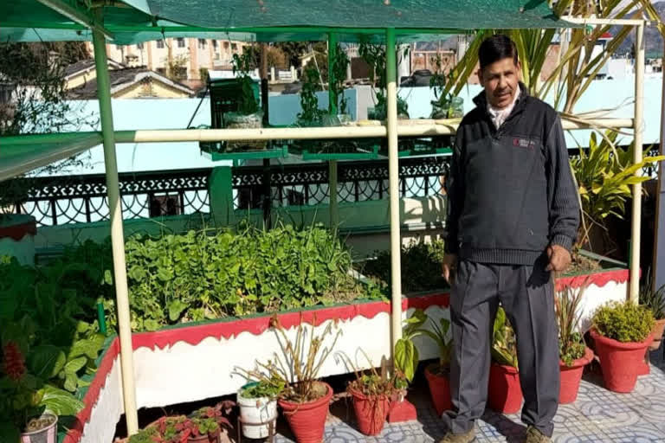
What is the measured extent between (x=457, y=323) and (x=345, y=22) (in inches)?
63.7

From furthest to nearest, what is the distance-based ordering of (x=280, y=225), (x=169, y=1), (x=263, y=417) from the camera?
(x=280, y=225), (x=263, y=417), (x=169, y=1)

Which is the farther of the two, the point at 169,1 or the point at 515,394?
the point at 515,394

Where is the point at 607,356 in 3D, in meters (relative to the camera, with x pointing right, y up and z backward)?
(1.68, -0.82, -3.91)

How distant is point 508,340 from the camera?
3791mm

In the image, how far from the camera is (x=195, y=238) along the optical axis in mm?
3688

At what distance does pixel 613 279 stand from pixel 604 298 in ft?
0.45

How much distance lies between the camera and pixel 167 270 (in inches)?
132

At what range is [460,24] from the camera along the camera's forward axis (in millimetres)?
3178

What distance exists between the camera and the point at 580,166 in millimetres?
4410

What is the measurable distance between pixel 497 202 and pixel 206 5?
1.64m

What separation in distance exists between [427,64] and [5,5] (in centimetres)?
2128

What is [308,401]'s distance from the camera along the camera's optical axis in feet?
11.1

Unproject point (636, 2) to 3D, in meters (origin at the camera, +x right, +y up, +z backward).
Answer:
(1.85, 1.34, -3.89)

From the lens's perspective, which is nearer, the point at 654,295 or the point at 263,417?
the point at 263,417

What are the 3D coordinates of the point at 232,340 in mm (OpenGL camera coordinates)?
(-532, -633, -3395)

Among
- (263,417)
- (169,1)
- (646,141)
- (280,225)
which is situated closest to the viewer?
(169,1)

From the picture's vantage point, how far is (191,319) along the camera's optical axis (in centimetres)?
342

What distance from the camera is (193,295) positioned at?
3.42 metres

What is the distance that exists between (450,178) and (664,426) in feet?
5.94

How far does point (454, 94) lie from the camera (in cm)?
438

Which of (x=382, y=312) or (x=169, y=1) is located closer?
(x=169, y=1)

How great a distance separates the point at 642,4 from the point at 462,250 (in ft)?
6.62
